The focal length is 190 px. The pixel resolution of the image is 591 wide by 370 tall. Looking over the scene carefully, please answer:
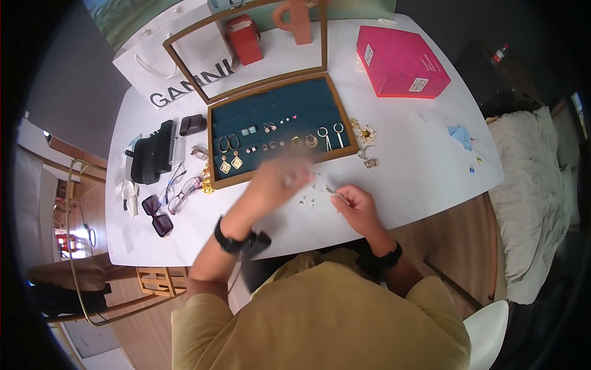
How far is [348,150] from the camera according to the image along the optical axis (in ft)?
1.349

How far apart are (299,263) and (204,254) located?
25.0cm

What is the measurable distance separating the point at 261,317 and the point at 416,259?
1.183m

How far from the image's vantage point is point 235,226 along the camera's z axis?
27.6 centimetres

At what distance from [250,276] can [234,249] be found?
330 mm

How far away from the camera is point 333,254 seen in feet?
1.518

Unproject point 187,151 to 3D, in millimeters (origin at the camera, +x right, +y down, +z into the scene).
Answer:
(-337, -104, 465)

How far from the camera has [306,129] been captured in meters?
0.431

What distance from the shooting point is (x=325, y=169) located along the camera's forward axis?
1.422 feet

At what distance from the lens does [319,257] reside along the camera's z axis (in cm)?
45.7

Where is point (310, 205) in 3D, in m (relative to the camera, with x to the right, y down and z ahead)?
(0.015, 0.039, 0.419)

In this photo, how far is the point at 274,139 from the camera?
42.9 cm

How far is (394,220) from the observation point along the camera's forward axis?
40.8cm

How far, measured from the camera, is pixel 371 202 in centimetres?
35.0

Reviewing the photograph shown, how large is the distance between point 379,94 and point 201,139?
0.516 metres

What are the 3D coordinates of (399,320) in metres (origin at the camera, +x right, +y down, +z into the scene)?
(0.128, 0.176, 0.181)

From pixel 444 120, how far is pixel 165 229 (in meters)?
0.887

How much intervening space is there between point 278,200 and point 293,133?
0.207 metres
